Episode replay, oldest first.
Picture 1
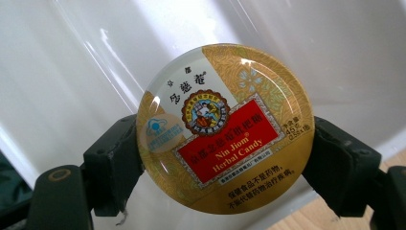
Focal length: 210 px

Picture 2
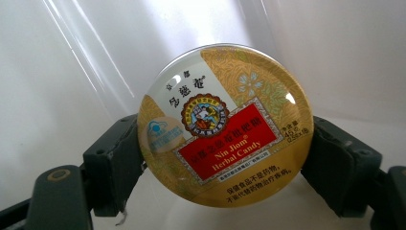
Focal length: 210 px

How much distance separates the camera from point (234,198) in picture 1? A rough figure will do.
76 millimeters.
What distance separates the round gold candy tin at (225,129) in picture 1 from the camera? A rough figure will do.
71 millimeters.
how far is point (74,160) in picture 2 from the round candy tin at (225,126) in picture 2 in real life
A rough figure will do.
155 millimeters.
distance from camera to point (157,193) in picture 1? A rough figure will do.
226 millimeters.
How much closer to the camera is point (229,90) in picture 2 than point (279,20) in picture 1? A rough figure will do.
134 millimeters.
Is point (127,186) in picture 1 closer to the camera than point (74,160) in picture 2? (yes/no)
Yes.
